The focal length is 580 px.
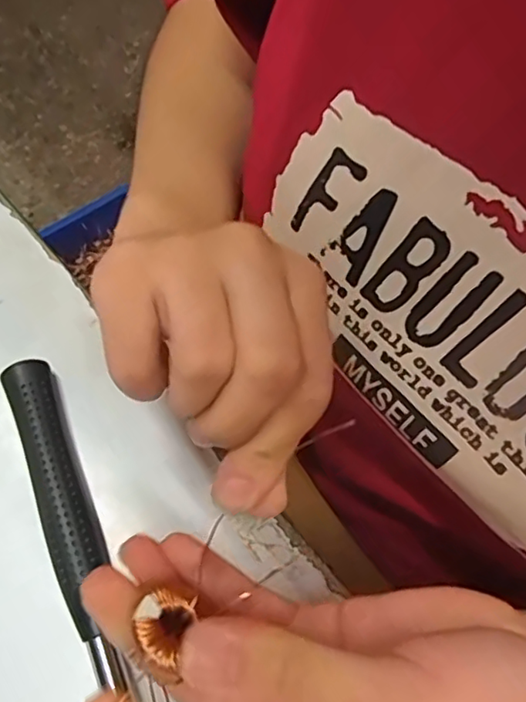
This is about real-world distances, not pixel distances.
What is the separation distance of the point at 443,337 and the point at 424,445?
38 millimetres

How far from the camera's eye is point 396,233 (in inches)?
7.87

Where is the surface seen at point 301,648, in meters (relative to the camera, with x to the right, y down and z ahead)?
(0.009, 0.074, 0.138)

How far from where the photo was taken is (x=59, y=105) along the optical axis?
4.258ft

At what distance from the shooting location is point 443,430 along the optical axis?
0.677 feet

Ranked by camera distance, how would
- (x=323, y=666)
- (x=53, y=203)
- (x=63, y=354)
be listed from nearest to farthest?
1. (x=323, y=666)
2. (x=63, y=354)
3. (x=53, y=203)

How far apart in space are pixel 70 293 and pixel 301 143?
0.515ft

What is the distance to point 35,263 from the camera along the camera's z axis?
12.30 inches

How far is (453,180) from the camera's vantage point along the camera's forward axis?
7.52 inches

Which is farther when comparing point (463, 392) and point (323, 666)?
point (463, 392)

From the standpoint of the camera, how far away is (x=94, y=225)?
103.9 cm

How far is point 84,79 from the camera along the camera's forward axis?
1316 mm

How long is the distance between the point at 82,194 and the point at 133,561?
117.3 cm

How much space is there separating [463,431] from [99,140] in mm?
1237

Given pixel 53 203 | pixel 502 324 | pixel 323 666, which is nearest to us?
pixel 323 666

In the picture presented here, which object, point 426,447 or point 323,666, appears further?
point 426,447

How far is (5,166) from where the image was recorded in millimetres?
1207

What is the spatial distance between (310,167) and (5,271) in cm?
18.5

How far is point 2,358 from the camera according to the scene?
283 millimetres

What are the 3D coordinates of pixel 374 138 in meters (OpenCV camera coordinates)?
(0.033, -0.064, 0.196)

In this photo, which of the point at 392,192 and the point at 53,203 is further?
the point at 53,203

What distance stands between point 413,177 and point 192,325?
8.7 cm

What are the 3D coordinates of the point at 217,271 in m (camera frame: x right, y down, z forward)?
(-0.014, -0.022, 0.170)
